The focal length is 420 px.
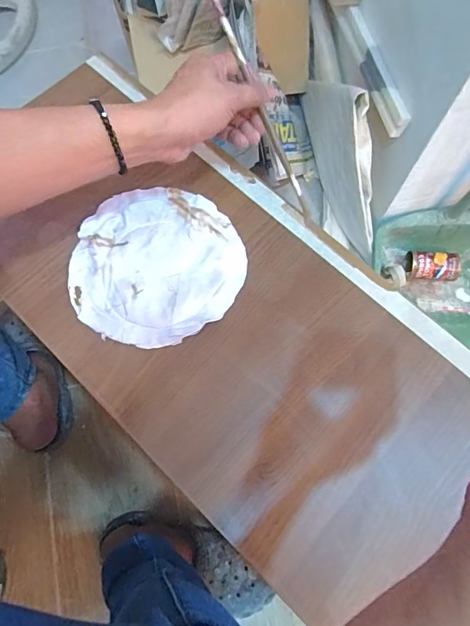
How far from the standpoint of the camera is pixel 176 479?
1.321 ft

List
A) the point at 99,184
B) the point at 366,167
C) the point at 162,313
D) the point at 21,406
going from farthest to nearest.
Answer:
the point at 366,167, the point at 21,406, the point at 99,184, the point at 162,313

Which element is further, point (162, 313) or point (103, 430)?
point (103, 430)

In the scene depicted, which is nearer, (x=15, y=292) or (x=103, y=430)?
(x=15, y=292)

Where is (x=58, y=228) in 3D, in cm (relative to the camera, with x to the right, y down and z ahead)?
(-20.0, -9.6, 48.1)

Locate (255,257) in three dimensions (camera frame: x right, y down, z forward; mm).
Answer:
(23, -62, 467)

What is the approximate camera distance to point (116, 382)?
0.43 m

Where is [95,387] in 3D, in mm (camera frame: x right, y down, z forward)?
(-141, 75, 429)

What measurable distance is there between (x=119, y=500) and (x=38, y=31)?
1.06 metres

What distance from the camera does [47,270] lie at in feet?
1.52

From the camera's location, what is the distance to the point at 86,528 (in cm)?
68.4

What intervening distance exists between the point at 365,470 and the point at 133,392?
0.24 meters

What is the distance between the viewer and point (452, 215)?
0.74m

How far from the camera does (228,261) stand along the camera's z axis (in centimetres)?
46.0

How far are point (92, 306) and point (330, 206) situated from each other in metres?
0.54

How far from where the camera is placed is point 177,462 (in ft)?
1.33

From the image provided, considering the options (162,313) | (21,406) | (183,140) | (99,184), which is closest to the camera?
(183,140)

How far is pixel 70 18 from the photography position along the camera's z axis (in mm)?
1041

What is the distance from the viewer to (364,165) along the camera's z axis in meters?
0.69

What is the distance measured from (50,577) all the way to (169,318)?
514mm

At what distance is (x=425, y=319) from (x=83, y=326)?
1.189ft

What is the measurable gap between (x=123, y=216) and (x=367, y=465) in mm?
366

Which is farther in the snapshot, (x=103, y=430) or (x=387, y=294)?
(x=103, y=430)
